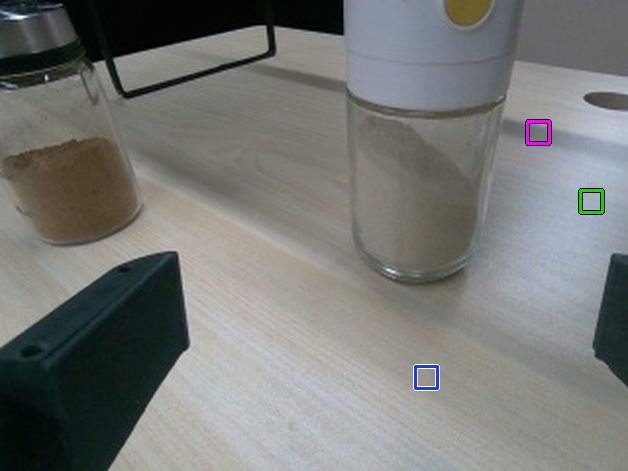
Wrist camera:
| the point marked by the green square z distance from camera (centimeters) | 24.7 |
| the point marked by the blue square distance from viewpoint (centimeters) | 16.1 |
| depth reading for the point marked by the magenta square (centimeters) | 33.7 |
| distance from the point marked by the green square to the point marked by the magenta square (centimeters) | 11.2 |
